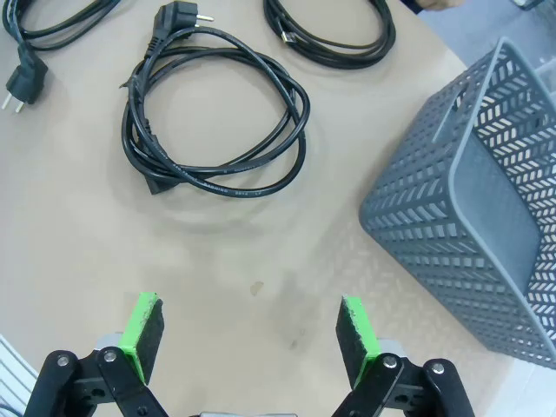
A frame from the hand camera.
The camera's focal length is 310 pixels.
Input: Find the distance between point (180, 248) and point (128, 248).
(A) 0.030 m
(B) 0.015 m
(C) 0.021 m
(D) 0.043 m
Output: D
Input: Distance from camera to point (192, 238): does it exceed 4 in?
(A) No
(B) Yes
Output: B
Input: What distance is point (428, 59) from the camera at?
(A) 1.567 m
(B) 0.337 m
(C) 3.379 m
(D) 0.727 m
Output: B
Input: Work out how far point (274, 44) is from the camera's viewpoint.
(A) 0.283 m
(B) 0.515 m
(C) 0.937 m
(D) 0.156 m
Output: A
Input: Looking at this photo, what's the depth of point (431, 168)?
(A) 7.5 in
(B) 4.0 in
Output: A
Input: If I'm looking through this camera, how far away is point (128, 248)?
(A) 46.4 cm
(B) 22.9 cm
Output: B
